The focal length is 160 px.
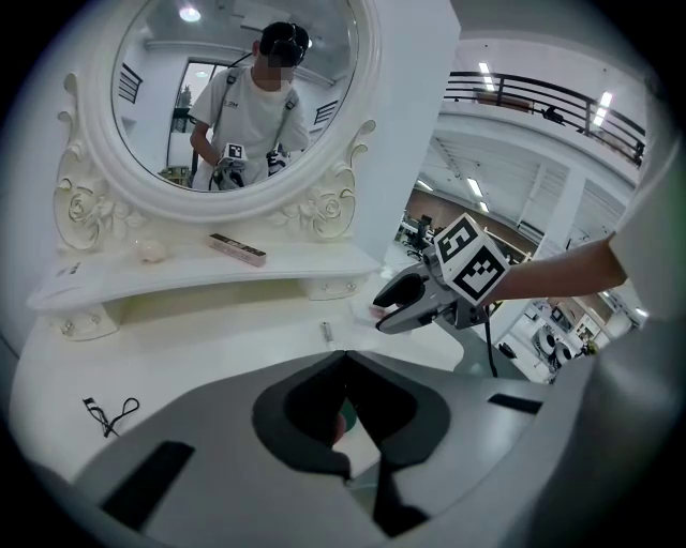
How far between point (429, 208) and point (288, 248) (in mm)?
5060

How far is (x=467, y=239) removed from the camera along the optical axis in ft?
0.501

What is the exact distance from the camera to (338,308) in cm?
36.3

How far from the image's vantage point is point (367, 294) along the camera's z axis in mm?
447

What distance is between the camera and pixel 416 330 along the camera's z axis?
1.214 ft

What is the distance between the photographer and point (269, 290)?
0.345m

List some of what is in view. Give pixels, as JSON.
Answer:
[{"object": "mirror", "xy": [162, 85]}]

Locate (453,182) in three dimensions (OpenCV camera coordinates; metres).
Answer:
(2.900, -2.390, 3.424)

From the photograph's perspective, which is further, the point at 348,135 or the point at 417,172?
the point at 417,172

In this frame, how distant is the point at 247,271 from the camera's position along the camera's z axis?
9.28 inches

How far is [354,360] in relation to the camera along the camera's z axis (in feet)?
0.300

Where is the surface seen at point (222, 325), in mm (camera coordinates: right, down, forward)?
(-207, 90, 232)

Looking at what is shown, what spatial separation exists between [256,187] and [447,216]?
16.487ft

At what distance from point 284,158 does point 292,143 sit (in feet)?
0.120

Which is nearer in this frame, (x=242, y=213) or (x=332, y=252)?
(x=242, y=213)

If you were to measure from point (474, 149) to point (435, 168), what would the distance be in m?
1.326

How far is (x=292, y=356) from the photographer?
23.3cm

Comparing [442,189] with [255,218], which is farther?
[442,189]
